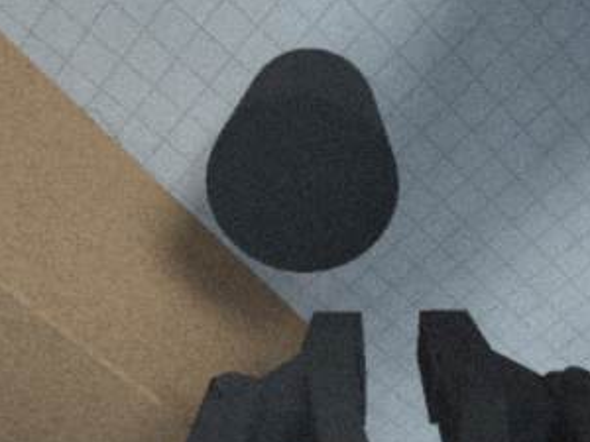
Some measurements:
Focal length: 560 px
### Work out how far the cylinder seen at (303, 165) is from the camera's viewpoint.
10.4 centimeters

### camera to pixel (48, 354) longer than camera to pixel (95, 44)?
no

### I need the depth offset of pixel (445, 128) relative to pixel (189, 358), please.
3.1 centimeters

### How far is pixel (524, 120) away from the cylinder seen at (303, 165)?
8.1 centimeters

### Report the depth value at pixel (227, 105).
15.6 centimeters

### Please tell me the depth of pixel (524, 120) as seen from the camera.
15.3 centimeters

### Camera distance of pixel (431, 260)?
17.2 centimeters

### Between pixel (431, 260) and pixel (189, 358), how far is it?
8.3 centimeters

